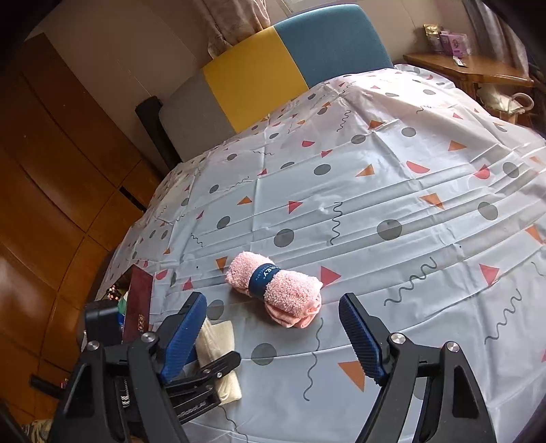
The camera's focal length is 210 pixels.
In this photo, of the spot at column 373, row 392 and the spot at column 263, row 245, the one closer to the camera is the spot at column 373, row 392.
Along the camera's viewing axis, the spot at column 265, row 251 is 29 cm out.
Measured point to point, the spot at column 265, row 251 and the spot at column 222, row 123 are 79 cm apart.
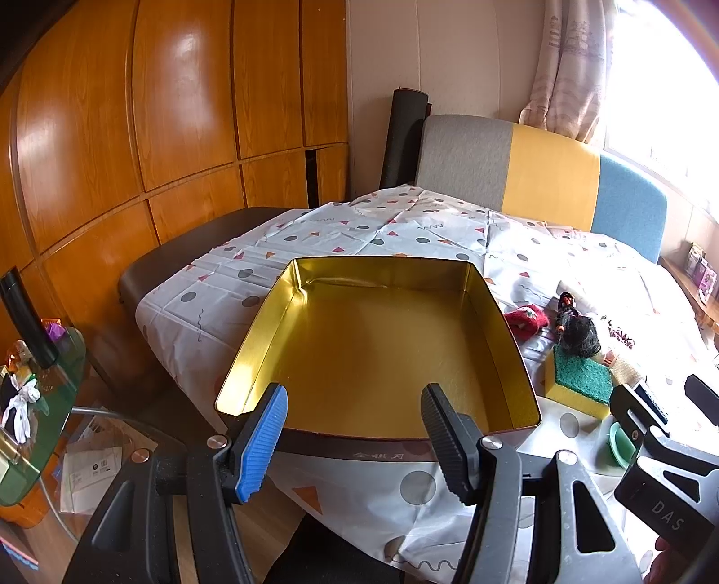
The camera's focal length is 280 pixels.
In this photo, of the spot at column 413, row 524 and the spot at column 468, row 454, the one closer to the camera is the spot at column 468, row 454.
Along the camera's viewing axis, the spot at column 318, row 464 is 22 cm out.
Measured point to point, the spot at column 468, row 454 and the spot at column 376, row 157 are 157 cm apart.
